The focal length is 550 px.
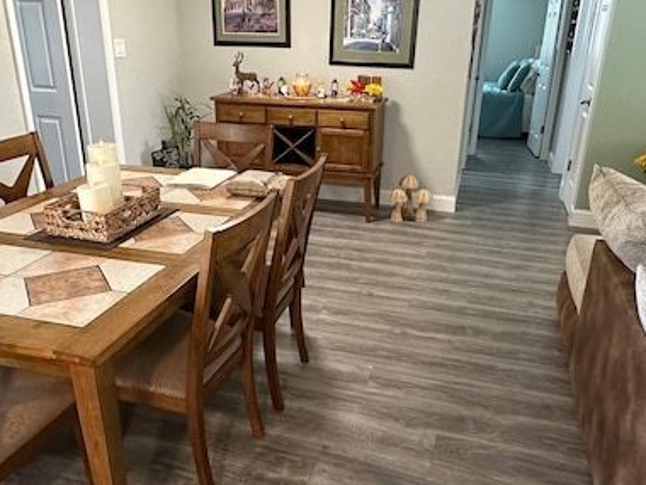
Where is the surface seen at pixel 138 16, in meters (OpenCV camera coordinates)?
(-1.38, -1.69, 4.17)

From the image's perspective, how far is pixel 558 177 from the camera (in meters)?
5.67

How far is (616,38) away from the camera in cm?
384

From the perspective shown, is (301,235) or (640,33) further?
(640,33)

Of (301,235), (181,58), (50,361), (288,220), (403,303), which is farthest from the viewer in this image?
(181,58)

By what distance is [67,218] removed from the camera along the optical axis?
5.88 feet

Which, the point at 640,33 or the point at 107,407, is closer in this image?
the point at 107,407

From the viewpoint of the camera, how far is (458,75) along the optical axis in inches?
167

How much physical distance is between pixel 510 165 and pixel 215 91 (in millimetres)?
3389

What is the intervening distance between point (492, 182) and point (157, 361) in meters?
4.57

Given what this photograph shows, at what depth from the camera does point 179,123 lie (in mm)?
4717

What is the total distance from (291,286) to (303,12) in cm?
294

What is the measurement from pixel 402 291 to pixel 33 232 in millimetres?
1970

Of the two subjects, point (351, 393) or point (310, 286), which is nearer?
point (351, 393)

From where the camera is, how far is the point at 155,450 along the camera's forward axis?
1935 millimetres

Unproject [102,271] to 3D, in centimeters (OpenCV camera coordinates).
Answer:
(-61, 8, 153)

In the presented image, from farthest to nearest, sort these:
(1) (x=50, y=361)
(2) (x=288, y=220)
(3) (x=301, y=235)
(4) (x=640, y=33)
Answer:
(4) (x=640, y=33)
(3) (x=301, y=235)
(2) (x=288, y=220)
(1) (x=50, y=361)

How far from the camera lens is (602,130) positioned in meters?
4.05

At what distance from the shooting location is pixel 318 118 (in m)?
4.14

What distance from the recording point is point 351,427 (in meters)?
2.06

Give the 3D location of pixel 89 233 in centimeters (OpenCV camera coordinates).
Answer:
(-73, -2, 172)

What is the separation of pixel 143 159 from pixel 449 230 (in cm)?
249

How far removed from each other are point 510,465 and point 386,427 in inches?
17.8
